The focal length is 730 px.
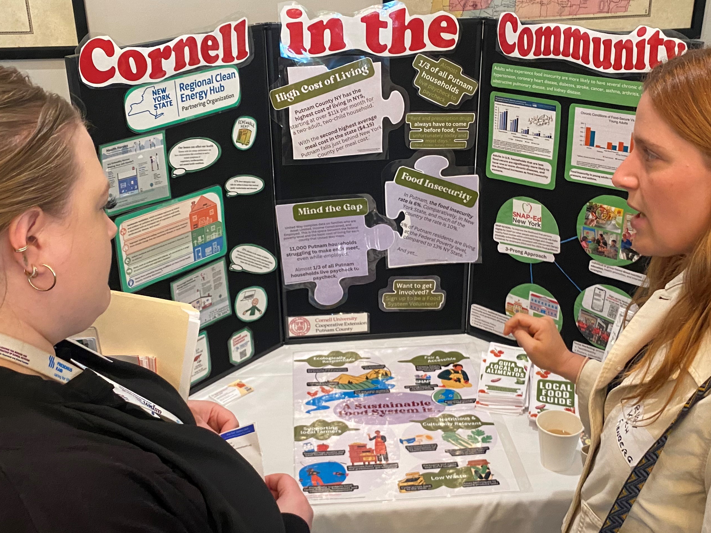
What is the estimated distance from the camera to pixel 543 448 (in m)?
1.44

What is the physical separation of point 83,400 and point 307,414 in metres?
0.90

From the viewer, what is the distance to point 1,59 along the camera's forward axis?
208cm

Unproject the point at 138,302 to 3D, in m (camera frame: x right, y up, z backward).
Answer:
(-0.39, -0.07, -1.33)

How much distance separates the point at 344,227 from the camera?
5.79 ft

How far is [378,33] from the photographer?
158 centimetres

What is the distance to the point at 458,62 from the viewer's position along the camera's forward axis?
1.62 m

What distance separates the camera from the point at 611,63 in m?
1.47

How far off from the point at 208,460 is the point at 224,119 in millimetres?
902

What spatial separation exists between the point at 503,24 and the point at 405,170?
387mm

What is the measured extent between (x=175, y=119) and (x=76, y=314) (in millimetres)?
750

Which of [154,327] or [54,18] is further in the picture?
[54,18]

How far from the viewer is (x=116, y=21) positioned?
2.05 m

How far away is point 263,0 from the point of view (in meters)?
2.04

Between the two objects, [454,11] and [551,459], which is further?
[454,11]

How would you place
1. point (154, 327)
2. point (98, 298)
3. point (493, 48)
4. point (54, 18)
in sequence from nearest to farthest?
point (98, 298) → point (154, 327) → point (493, 48) → point (54, 18)

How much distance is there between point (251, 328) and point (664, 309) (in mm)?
1033

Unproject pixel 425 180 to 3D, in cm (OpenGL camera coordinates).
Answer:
(16, 20, -173)

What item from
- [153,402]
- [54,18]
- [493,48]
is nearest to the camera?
[153,402]

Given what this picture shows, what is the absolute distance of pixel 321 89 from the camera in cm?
161

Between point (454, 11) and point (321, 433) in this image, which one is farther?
point (454, 11)

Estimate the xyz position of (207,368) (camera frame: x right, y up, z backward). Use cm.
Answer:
(-34, -24, -170)

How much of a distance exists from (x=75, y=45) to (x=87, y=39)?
2.72 feet
